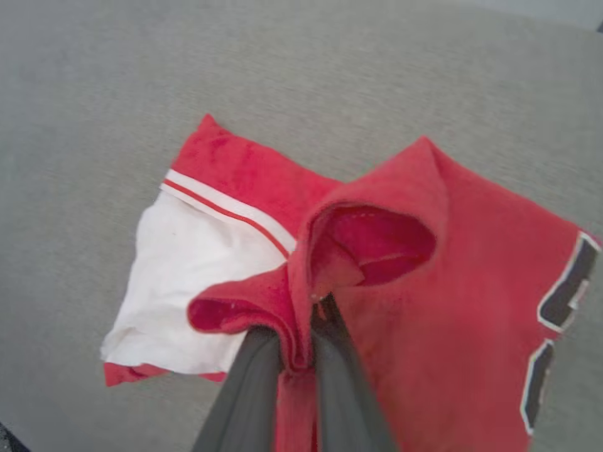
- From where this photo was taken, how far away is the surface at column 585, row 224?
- 7.2 inches
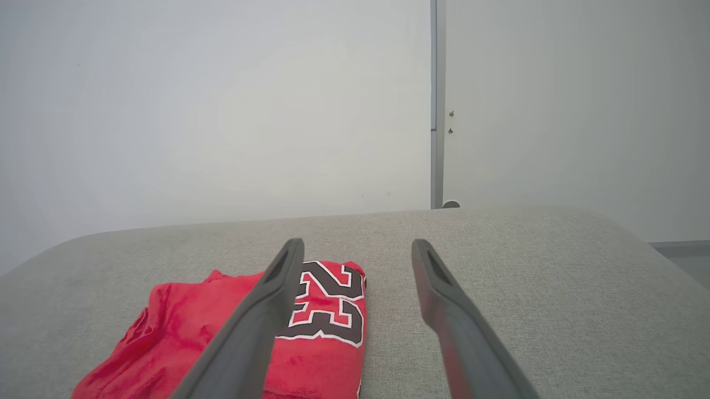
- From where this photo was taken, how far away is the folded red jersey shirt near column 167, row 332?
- 9.6 inches
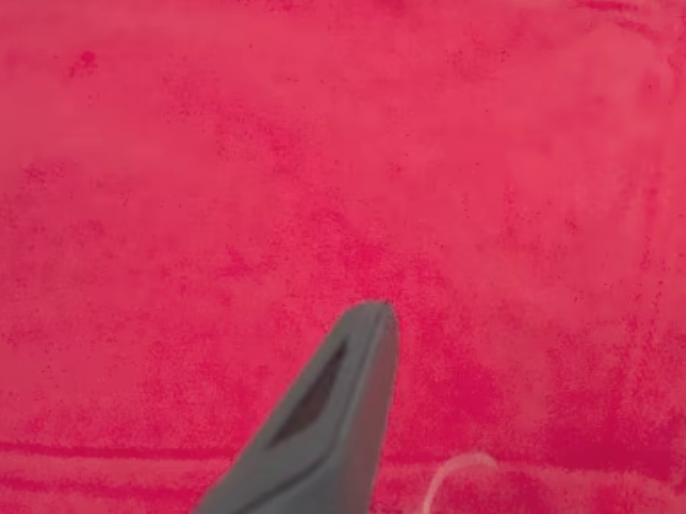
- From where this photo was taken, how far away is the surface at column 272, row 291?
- 8.4 inches
